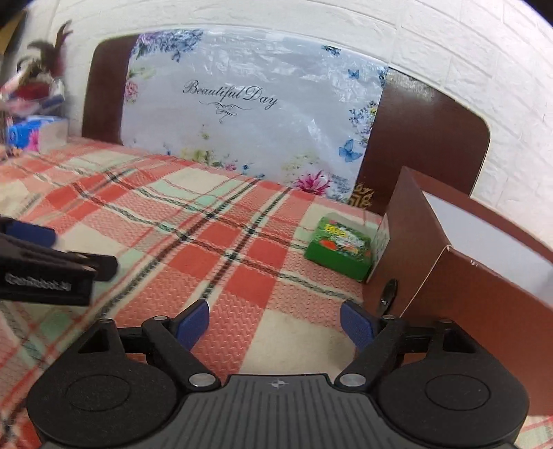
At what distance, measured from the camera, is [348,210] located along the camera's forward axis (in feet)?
1.141

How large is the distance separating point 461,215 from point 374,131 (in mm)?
195

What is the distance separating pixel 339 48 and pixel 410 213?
0.327 m

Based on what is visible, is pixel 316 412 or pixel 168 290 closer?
pixel 316 412

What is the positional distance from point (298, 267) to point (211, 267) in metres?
0.074

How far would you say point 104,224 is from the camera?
19.5cm

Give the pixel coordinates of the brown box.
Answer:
(484, 276)

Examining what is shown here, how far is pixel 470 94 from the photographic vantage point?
288 millimetres

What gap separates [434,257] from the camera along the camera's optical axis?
3.49 inches

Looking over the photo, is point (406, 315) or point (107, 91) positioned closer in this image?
point (406, 315)

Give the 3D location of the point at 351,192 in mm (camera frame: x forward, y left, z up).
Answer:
(388, -109, 76)

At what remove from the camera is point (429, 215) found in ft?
0.335

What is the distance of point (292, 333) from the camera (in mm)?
158

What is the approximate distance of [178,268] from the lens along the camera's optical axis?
179 millimetres

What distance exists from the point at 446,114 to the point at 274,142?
0.283m

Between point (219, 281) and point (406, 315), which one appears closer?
point (406, 315)

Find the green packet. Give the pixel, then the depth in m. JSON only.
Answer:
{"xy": [340, 250], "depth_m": 0.220}

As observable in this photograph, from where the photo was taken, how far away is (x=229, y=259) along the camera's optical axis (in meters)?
0.205

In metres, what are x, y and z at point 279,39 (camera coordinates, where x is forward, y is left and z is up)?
(0.304, 0.006, 0.313)
